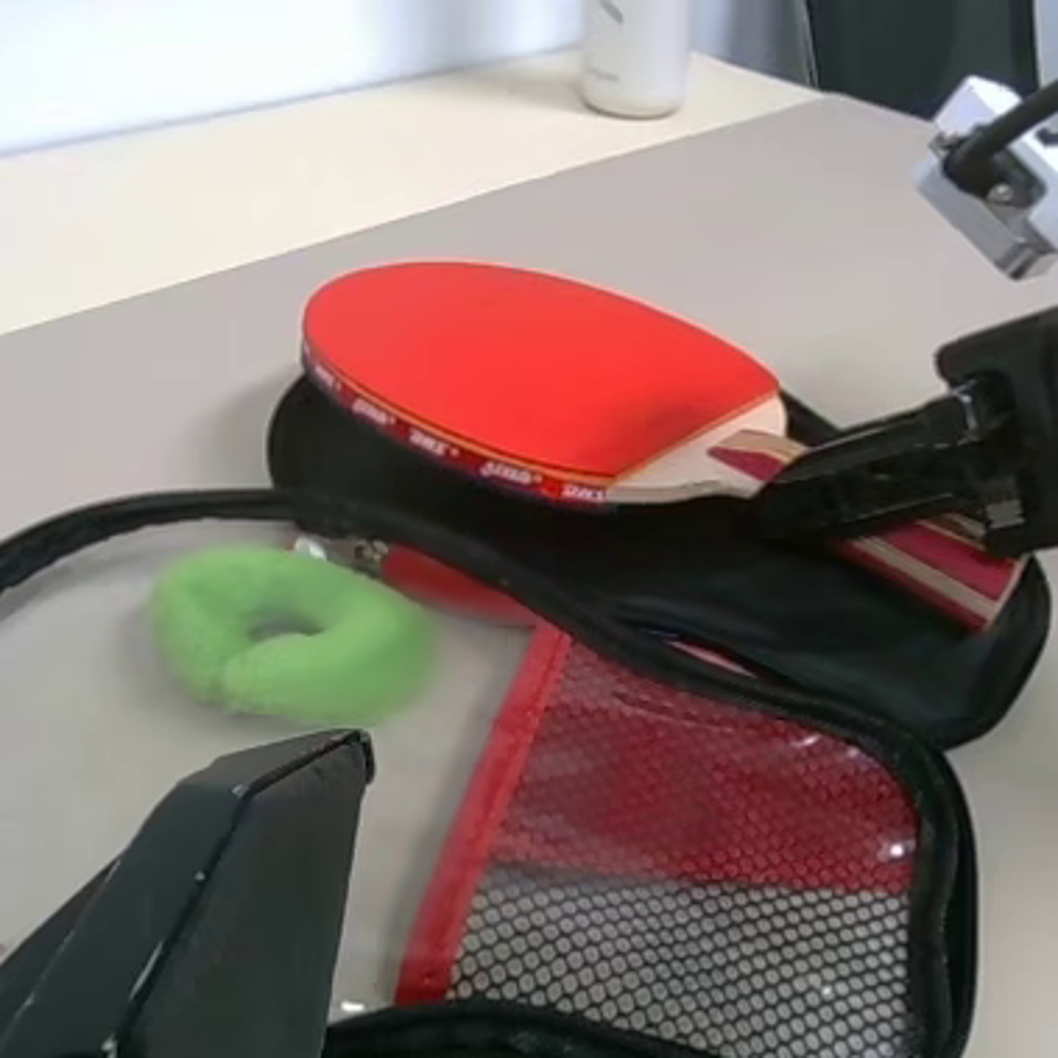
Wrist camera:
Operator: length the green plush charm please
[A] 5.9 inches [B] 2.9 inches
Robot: [B]
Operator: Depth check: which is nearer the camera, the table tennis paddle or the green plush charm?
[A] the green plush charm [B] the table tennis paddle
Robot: [A]
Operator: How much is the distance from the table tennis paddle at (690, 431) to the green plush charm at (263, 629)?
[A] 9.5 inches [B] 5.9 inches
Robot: [B]
